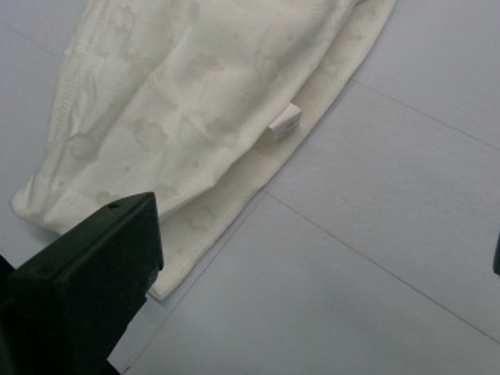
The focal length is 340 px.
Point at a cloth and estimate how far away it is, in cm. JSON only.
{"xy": [191, 110], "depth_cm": 16.7}
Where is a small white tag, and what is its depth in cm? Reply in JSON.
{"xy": [286, 121], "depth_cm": 17.8}
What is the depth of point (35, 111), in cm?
21.7
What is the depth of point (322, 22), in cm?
19.1
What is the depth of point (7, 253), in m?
0.177
